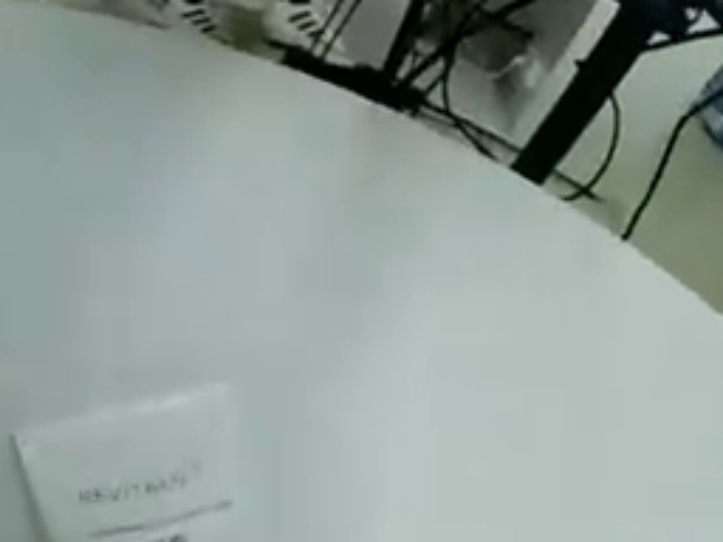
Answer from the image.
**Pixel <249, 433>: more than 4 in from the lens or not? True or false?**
True.

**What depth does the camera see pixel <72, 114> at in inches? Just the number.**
9.0

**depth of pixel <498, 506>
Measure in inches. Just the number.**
7.3

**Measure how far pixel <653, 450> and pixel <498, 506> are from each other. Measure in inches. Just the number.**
3.9

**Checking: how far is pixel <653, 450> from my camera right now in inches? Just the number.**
9.3

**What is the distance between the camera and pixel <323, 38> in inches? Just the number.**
52.3

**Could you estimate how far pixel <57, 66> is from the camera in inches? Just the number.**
9.8

